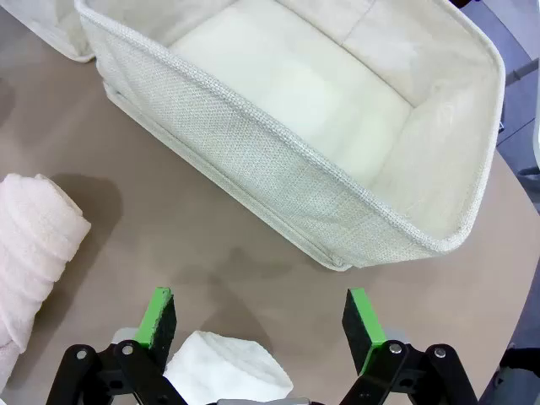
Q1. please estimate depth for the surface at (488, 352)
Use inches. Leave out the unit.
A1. 11.2

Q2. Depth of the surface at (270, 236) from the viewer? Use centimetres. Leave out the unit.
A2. 24.9

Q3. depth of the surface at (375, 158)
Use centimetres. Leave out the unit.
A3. 27.9

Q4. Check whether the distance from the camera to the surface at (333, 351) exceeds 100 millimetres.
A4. Yes

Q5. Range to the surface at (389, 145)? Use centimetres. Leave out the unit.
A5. 28.4

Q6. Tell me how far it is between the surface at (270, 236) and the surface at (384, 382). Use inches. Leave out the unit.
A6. 7.0

